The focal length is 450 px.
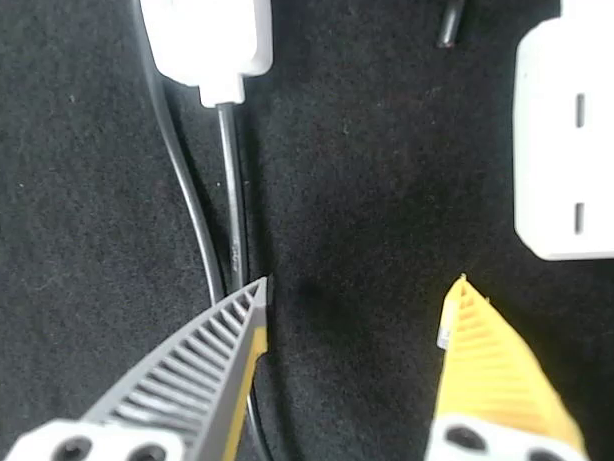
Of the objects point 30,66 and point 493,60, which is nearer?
point 493,60

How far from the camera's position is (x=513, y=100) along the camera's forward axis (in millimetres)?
111

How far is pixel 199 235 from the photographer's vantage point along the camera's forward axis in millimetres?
132

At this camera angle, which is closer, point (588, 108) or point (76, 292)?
point (588, 108)

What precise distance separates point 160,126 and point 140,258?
4.1 cm

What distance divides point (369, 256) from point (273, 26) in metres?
0.067

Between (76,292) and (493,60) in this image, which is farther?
(76,292)

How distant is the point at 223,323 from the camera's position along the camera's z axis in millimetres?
108

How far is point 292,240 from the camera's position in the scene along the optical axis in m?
0.128

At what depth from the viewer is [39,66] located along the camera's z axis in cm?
14.1

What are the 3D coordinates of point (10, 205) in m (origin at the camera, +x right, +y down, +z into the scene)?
(-0.098, -0.008, 0.149)

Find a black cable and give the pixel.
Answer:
[235, 229]

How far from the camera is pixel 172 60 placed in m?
0.114

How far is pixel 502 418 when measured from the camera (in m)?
0.071

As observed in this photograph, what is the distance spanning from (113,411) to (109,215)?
74 millimetres

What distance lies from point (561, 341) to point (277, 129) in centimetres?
9.2

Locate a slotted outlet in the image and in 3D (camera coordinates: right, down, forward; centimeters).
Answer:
[575, 138], at (5.6, -1.9, 9.5)

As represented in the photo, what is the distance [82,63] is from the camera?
137 mm

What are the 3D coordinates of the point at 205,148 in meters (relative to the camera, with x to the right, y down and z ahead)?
(-0.029, -0.024, 0.131)
